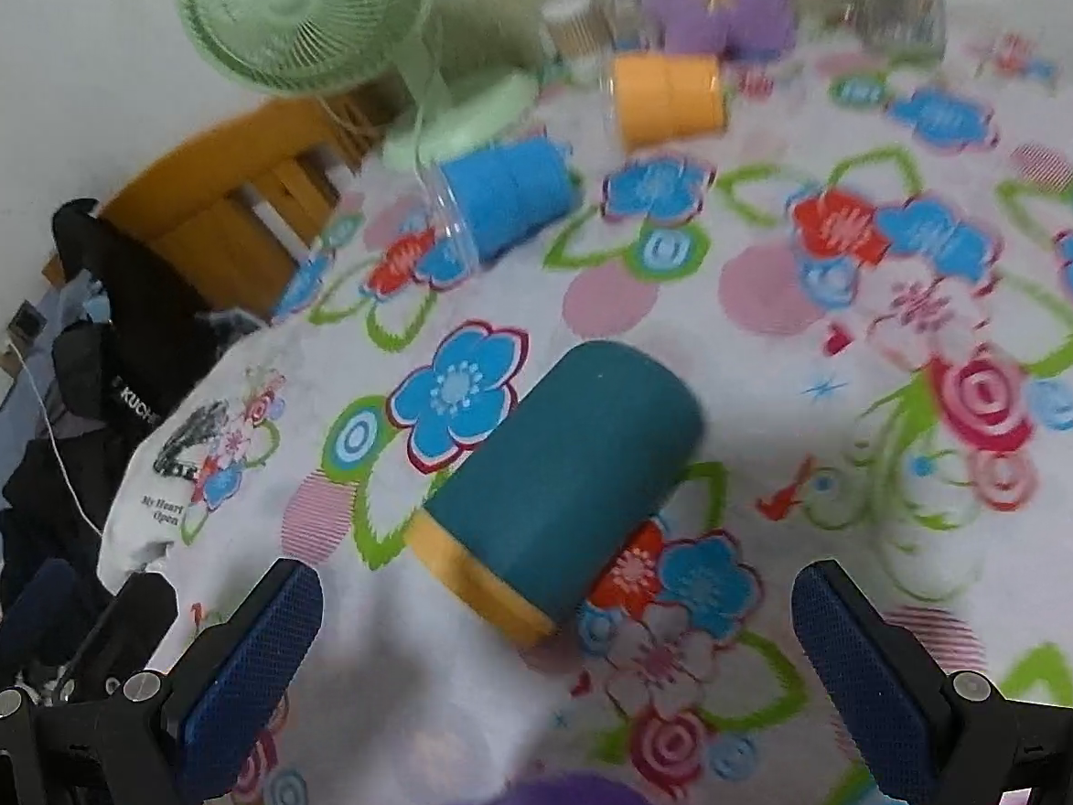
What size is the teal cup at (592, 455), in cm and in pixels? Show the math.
True size ≈ 10.9 cm
Edge pixels: (460, 600), (669, 372)
Apparent size = √((669 - 460)² + (600 - 372)²) = 309 px
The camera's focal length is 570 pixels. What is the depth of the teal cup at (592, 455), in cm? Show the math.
Distance from the camera = focal length × true size / apparent size = 570 × 10.9 / 309 = 20.1 cm
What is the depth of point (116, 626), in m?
0.110
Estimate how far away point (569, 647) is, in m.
0.203
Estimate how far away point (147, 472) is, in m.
0.512
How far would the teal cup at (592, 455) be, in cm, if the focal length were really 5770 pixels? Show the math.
Distance from the camera = focal length × true size / apparent size = 5770 × 10.9 / 309 = 203.5 cm
